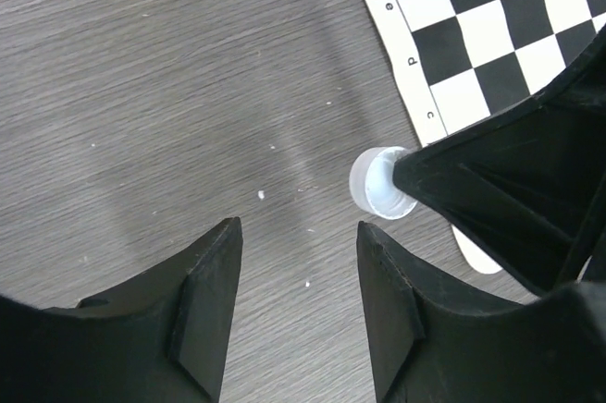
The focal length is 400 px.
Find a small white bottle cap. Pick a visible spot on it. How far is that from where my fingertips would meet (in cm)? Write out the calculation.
Where the fingertips would meet: pixel (295, 232), depth ≈ 14.9 cm
Small white bottle cap: pixel (378, 198), depth ≈ 17.1 cm
Forward = object depth − fingertip depth = 17.1 − 14.9 = 2.2 cm
Right of the fingertips ≈ 3.5 cm
Down from the fingertips ≈ -1.2 cm
Total distance = √(forward² + right² + down²) = √(2.2² + 3.5² + (-1.2)²) = 4.3 cm
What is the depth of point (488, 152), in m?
0.14
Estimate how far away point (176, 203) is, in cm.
22.8
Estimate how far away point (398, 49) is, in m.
0.26
